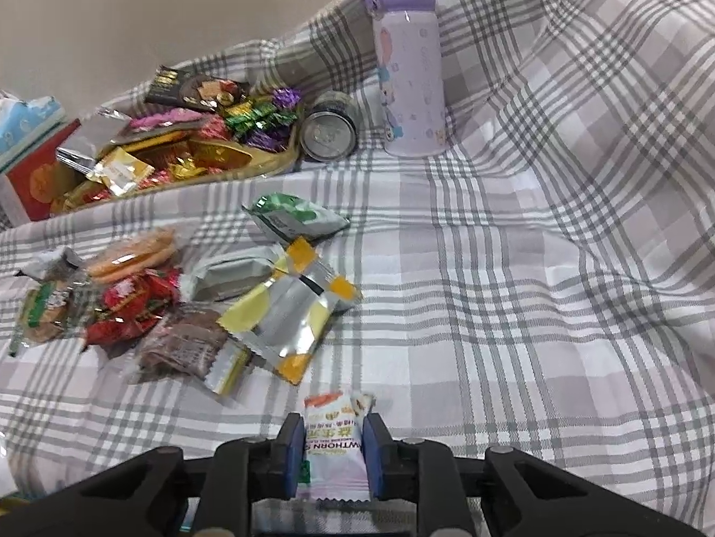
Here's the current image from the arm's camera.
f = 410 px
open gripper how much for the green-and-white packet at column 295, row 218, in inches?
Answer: Approximately 1.3 inches
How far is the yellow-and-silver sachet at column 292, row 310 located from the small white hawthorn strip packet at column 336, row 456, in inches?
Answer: Approximately 4.3 inches
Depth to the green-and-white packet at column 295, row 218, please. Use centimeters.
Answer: Approximately 26.2 centimeters
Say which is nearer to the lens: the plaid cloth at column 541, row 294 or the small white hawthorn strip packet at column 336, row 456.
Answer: The small white hawthorn strip packet
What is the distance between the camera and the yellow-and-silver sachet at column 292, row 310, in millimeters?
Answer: Approximately 219 millimeters
